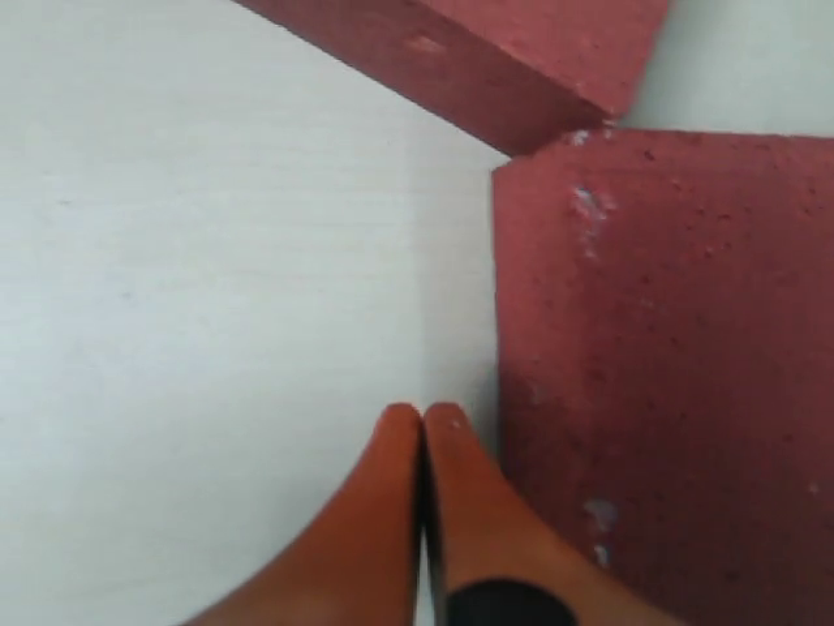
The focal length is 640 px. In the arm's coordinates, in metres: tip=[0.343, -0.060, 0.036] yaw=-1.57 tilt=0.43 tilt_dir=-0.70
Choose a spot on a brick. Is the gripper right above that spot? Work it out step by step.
Brick: pixel (665, 260)
Spot straight below the gripper: (370, 401)
Gap right in the image ≈ 0.041 m
Gap up in the image ≈ 0.036 m
Image right, in the arm's axes = (cos(yaw), sin(yaw)) = (cos(-1.57), sin(-1.57)) = (0.001, -1.000)
Image up, in the arm's axes = (-sin(yaw), cos(yaw)) = (1.000, 0.001)
Move = gap right · image right + gap up · image up = 0.041 · (0.001, -1.000) + 0.036 · (1.000, 0.001) = (0.036, -0.041) m
Target = tip + move = (0.343, -0.060) + (0.036, -0.041) = (0.379, -0.101) m
Length of the move = √(0.036² + (-0.041)²) = 0.055 m
Lined up (within 0.02 m)? 0.055 ≥ 0.02, so no
